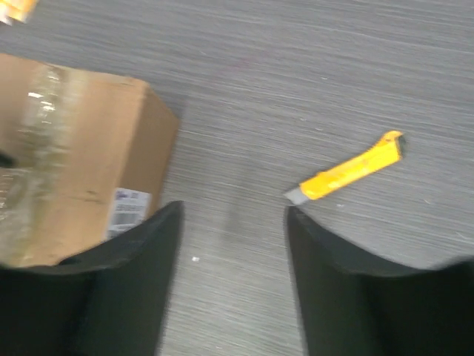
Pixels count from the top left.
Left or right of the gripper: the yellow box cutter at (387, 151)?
right
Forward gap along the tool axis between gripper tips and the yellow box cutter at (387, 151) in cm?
14.6
